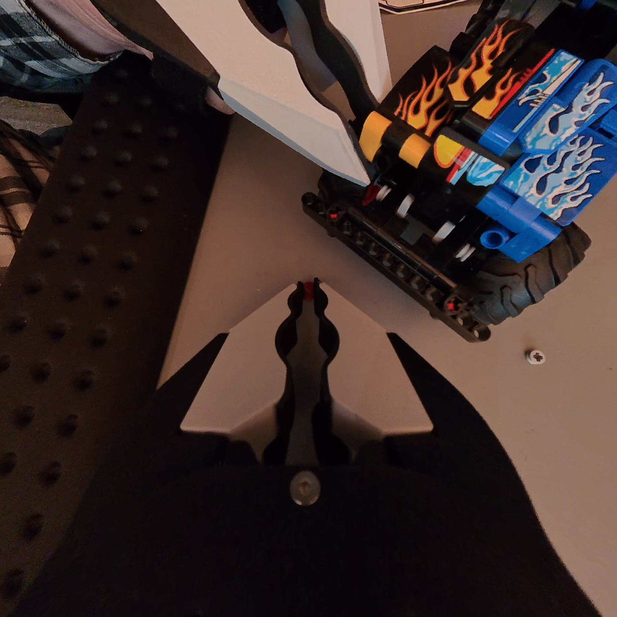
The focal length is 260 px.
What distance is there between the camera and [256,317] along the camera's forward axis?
0.335 feet

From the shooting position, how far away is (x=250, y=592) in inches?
1.49

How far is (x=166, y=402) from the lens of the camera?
6.9cm

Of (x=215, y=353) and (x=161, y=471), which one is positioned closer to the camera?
(x=161, y=471)

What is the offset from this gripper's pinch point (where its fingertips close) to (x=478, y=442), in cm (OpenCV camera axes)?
(4.0, 4.6, -9.1)

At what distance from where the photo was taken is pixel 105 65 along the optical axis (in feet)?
0.587

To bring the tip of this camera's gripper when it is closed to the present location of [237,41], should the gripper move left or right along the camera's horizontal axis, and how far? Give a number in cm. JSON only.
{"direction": "left", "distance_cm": 2.4}

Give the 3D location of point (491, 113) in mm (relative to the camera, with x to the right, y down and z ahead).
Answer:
(54, -57, 76)

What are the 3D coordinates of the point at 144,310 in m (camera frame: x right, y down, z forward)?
(-0.091, 0.001, 0.144)

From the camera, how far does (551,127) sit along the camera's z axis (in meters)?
0.075

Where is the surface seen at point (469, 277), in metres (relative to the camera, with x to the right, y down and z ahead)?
(0.068, -0.013, 0.110)

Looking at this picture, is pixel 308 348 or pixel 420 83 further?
pixel 308 348

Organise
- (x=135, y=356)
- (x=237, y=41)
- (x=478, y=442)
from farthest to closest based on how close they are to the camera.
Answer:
(x=135, y=356)
(x=237, y=41)
(x=478, y=442)

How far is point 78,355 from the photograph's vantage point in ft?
0.443

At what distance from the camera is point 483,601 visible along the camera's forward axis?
0.038 m

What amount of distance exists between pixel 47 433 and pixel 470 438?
181mm

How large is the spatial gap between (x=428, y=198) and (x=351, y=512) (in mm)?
103

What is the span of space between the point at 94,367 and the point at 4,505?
6.9cm

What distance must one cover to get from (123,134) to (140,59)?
0.063 meters

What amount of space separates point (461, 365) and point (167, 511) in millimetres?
147

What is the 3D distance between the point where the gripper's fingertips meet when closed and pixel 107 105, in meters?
0.181

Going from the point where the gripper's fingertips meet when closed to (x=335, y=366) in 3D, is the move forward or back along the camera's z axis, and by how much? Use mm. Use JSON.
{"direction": "back", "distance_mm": 72}

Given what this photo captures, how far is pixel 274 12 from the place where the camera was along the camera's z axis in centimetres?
10.8

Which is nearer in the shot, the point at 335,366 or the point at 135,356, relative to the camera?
the point at 335,366

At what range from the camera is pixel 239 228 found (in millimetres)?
170

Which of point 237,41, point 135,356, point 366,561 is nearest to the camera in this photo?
point 366,561

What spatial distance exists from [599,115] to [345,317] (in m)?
0.095
